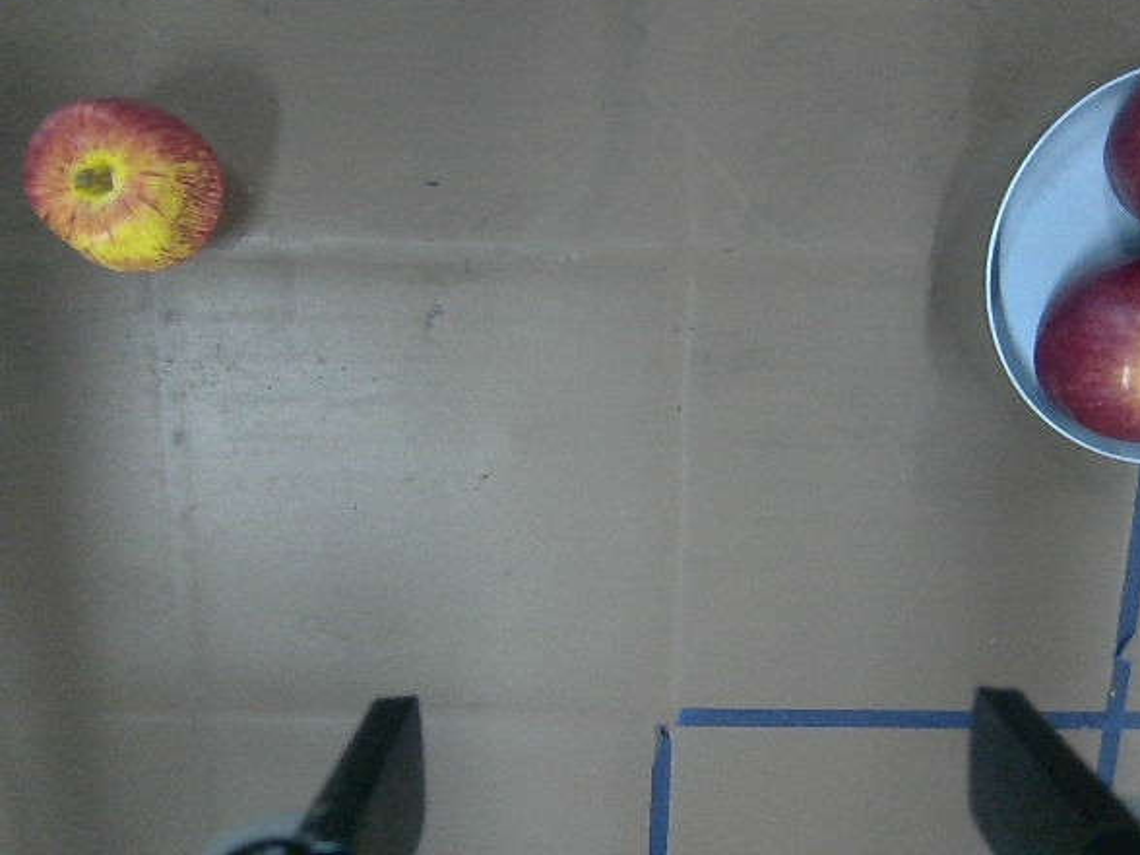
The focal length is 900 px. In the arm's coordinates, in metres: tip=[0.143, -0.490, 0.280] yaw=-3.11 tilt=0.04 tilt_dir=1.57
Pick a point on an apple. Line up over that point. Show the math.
Apple: at (126, 185)
Spot straight below the gripper: (652, 432)
Error right in the image ≈ -0.207 m
Error up in the image ≈ 0.117 m
Image right, in the arm's axes = (cos(yaw), sin(yaw)) = (cos(-3.11), sin(-3.11)) = (-1.000, -0.032)
Image up, in the arm's axes = (-sin(yaw), cos(yaw)) = (0.032, -1.000)
Move = error right × image right + error up × image up = -0.207 × (-1.000, -0.032) + 0.117 × (0.032, -1.000) = (0.211, -0.110) m
Target = tip + move = (0.143, -0.490) + (0.211, -0.110) = (0.354, -0.600) m
Length of the move = √(0.211² + (-0.110)²) = 0.238 m
Already lined up (within 0.02 m)? 0.238 ≥ 0.02, so no
